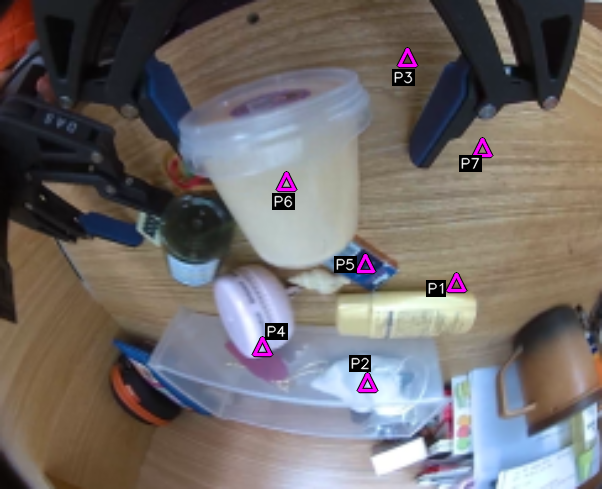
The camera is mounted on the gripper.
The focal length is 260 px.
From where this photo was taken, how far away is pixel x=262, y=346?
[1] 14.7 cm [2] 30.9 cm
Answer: [1]
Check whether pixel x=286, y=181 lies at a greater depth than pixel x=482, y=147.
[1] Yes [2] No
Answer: [2]
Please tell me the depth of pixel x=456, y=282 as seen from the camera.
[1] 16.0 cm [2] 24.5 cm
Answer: [1]
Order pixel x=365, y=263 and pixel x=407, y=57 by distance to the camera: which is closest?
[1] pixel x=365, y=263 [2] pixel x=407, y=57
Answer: [2]
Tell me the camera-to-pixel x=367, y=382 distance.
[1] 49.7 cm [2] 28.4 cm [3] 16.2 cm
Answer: [3]
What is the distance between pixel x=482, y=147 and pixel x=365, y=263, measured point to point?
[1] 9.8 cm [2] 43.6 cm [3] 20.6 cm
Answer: [1]
